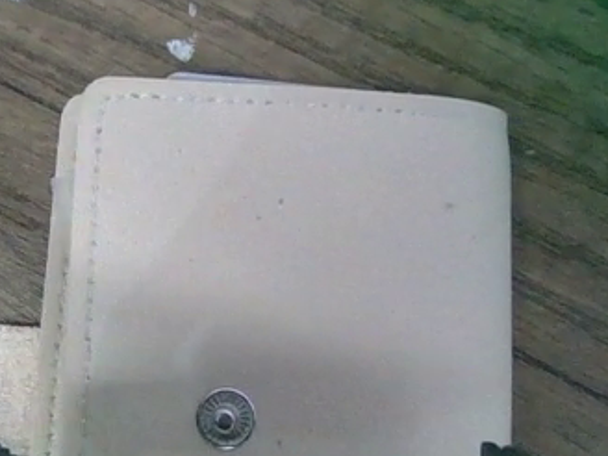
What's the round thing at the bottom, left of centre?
A metal snap fastener
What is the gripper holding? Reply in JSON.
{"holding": null}
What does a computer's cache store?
Frequently used data, for quick access
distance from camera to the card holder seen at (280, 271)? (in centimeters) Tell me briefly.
About 11.4 centimetres from the camera.
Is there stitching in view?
Yes, a line of stitching is visible.
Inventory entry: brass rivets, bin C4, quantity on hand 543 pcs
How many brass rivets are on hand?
There are 543 pieces of brass rivets on hand.
